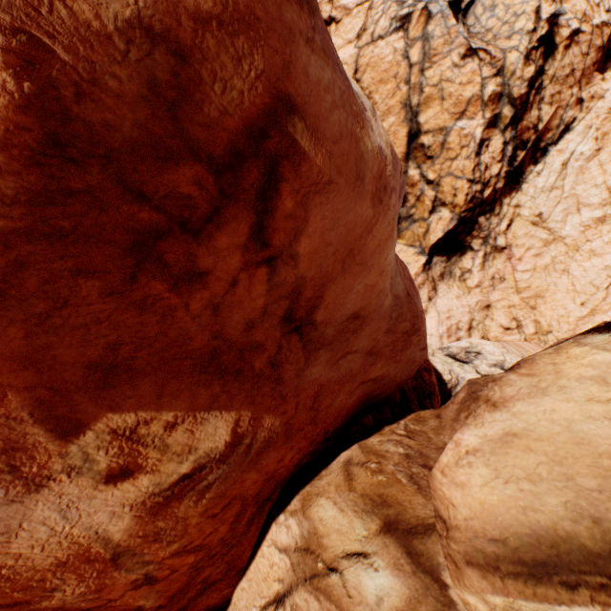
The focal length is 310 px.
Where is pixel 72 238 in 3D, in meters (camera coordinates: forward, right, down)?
(2.38, -1.82, -0.52)

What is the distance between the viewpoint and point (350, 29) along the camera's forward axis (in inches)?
832

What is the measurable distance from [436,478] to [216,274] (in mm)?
3447

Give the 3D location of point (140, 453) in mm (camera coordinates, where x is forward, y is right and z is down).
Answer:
(3770, -2032, 1832)

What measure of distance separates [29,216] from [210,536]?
17.5 feet

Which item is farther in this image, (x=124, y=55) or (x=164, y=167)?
(x=164, y=167)

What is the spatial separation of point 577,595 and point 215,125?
474 cm

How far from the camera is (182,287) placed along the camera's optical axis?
10.3 feet

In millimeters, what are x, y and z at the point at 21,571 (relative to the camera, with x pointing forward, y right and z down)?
(3432, -3190, 2987)

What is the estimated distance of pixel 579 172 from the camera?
20938 mm

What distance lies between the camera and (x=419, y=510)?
5.02m

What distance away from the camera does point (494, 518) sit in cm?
295

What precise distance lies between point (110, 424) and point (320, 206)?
3514mm

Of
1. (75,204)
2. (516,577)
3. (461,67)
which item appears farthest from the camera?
(461,67)

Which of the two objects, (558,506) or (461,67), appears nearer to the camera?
(558,506)

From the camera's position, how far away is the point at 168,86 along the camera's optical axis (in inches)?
88.4

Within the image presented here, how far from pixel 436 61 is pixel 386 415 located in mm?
21093

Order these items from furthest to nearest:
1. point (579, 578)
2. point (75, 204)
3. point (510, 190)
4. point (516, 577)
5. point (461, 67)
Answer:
point (510, 190) > point (461, 67) > point (516, 577) > point (579, 578) > point (75, 204)

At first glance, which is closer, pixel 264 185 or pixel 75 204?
pixel 75 204

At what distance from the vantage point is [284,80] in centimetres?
278

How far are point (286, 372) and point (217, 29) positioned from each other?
4.08 metres

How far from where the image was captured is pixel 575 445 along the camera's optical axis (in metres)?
3.12

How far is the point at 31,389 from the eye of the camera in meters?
2.93
